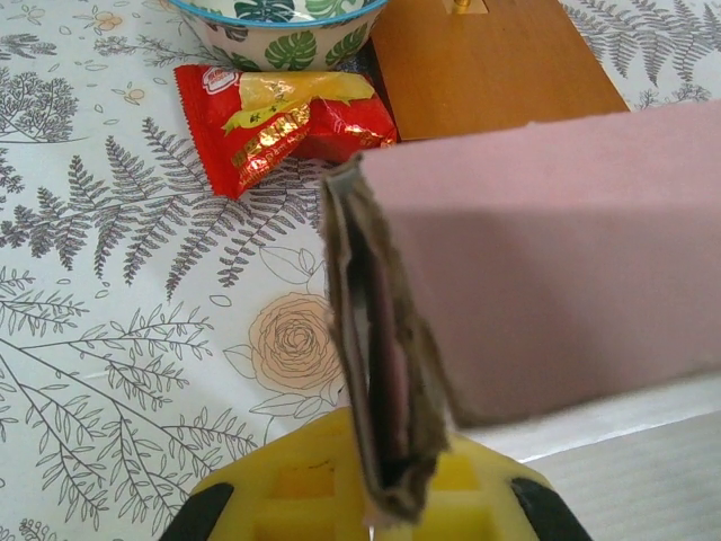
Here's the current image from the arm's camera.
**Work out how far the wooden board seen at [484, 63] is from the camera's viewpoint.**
approximately 0.227 m

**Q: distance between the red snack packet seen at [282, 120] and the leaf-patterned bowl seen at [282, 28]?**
approximately 0.037 m

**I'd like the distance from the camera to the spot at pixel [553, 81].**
approximately 0.224 m

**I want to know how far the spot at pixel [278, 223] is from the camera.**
approximately 0.193 m

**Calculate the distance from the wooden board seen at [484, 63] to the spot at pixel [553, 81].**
approximately 0.036 m

